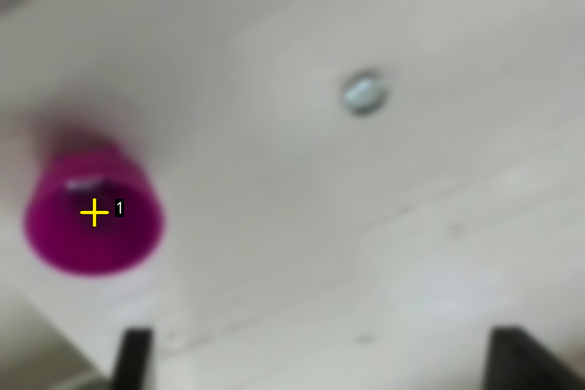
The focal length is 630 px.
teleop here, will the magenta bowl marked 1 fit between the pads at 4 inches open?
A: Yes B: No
A
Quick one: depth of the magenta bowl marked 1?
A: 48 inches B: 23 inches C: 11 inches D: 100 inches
C
